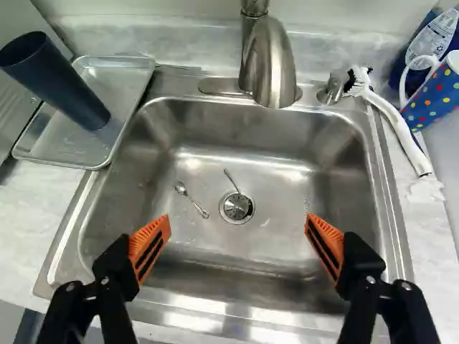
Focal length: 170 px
### To put the tray at pixel (53,140) where the spoon at pixel (181,189) is, should it go right or left in the photo?
right

### Imagine someone sliding the faucet at pixel (267,73) over to the white brush at pixel (361,89). Right or left, in the image?
right

### Toward which side of the frame must the drain at pixel (237,207) be moved to get to the white brush at pixel (361,89)? Say left or right.
right

### To reach the faucet at pixel (267,73), which is stationary, would the white brush at pixel (361,89) move closer to the camera or farther from the camera?
closer

### If the faucet at pixel (267,73) stays put, does the spoon at pixel (181,189) need a nudge closer to the camera or farther from the camera to meet it?
closer

### in the photo, does the spoon at pixel (181,189) have to go down or up to get to the white brush at pixel (361,89)?
up

### Which is it for the faucet at pixel (267,73) to reach the drain at pixel (237,207): farther from the camera, or closer to it?
farther

